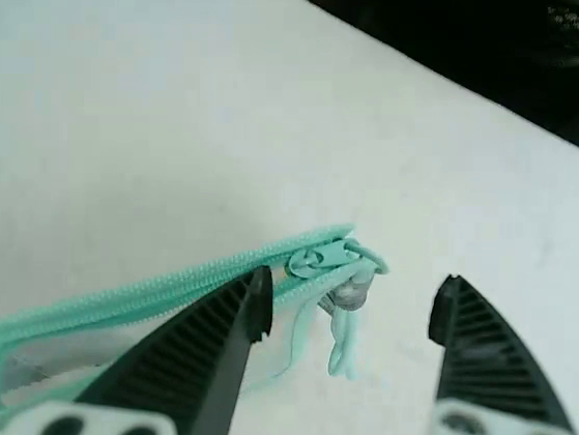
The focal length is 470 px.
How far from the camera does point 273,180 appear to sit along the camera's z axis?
0.41m

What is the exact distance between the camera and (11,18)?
1.506 ft

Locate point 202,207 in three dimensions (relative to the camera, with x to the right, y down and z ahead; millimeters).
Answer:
(-73, -8, 394)

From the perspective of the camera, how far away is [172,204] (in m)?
0.39

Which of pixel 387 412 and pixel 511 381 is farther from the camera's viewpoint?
pixel 387 412

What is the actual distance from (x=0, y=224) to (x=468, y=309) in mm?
372

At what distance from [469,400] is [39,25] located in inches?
20.25

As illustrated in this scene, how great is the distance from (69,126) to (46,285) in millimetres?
144

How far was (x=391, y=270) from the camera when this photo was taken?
0.39 m

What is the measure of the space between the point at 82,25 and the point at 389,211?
352 millimetres

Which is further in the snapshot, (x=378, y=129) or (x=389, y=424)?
(x=378, y=129)

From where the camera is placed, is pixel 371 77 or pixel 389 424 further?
pixel 371 77

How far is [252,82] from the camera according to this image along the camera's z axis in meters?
0.46

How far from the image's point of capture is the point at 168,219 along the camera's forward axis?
0.39m

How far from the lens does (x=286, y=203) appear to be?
0.40 metres

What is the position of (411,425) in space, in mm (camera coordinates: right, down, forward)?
(87, 148, 338)

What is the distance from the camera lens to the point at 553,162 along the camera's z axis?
0.45 meters
